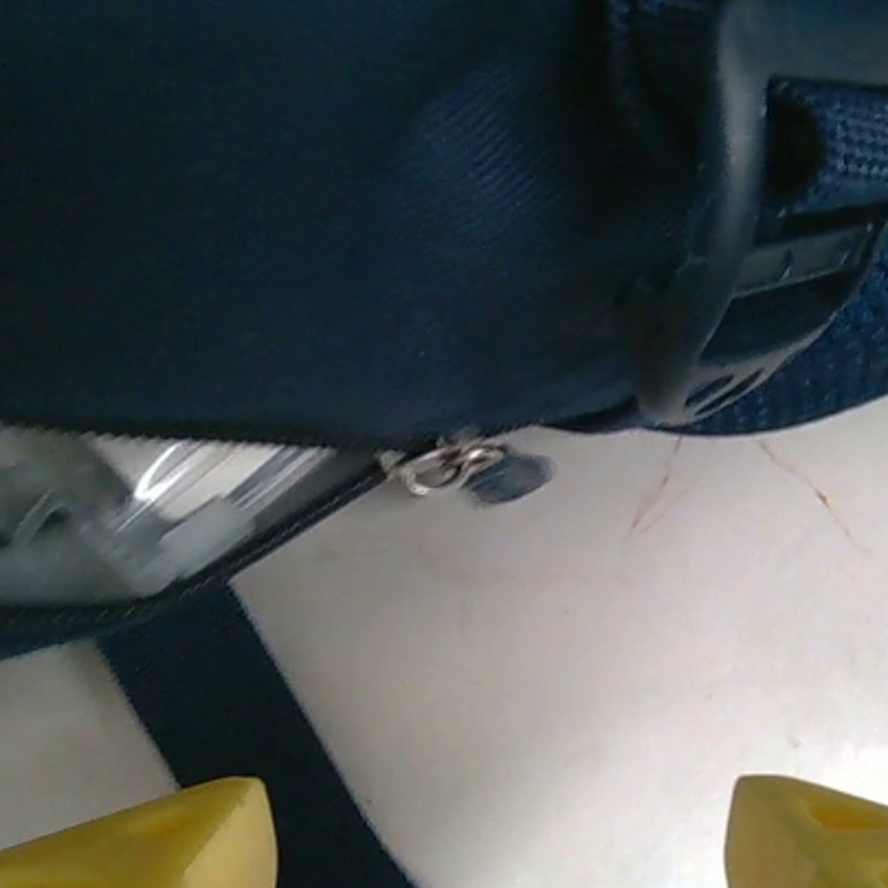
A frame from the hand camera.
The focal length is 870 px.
Prompt: Which way should the gripper drift, right or left, to steer clear of the strap seen at (284, 761)?
Response: right

Prompt: Seen from the camera, is the motion left or right when the hand shifts sideways from where the buckle seen at (772, 194) is to where the strap seen at (284, 761) is?
Response: left

